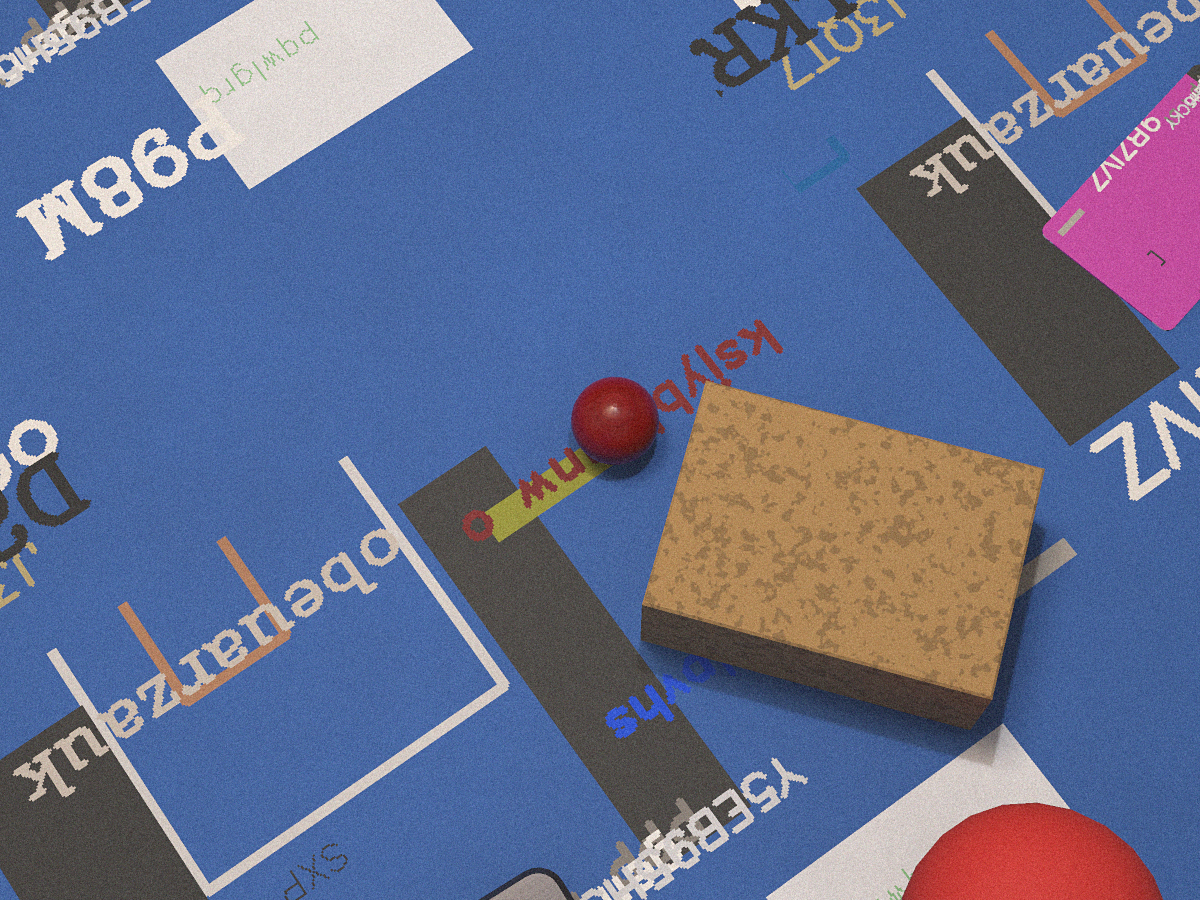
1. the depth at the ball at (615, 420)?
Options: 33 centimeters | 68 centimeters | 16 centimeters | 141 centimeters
68 centimeters
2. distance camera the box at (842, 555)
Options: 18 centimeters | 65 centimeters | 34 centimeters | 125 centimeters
65 centimeters
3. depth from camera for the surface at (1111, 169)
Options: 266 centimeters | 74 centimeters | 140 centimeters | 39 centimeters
74 centimeters
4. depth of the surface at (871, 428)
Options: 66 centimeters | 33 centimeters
66 centimeters
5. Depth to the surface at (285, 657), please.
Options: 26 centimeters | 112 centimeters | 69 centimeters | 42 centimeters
69 centimeters
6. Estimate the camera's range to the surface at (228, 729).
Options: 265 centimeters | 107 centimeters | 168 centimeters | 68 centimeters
68 centimeters
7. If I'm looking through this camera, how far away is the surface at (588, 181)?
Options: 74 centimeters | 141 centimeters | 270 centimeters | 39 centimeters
74 centimeters
